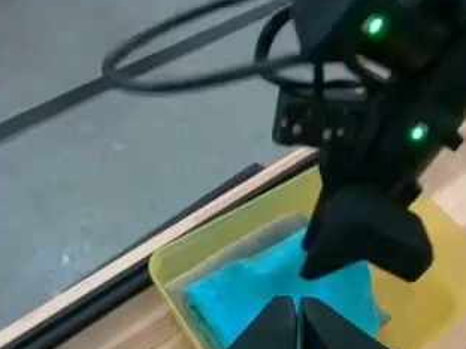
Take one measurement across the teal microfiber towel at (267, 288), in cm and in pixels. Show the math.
Physical span ≈ 16.0 cm
Edge pixels: (184, 294), (369, 281)
Apparent span = sqrt((369 - 184)^2 + (294 - 281)^2) = 185 px
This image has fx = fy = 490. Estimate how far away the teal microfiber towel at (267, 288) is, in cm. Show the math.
Distance from the camera = focal length * physical span / apparent span = 490 * 16.0 / 185 = 42.4 cm
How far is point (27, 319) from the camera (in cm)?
42.2
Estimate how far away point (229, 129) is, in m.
1.676
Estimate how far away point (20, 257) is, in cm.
135.8
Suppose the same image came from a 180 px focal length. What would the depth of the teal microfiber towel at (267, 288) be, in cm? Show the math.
Distance from the camera = focal length * physical span / apparent span = 180 * 16.0 / 185 = 15.6 cm
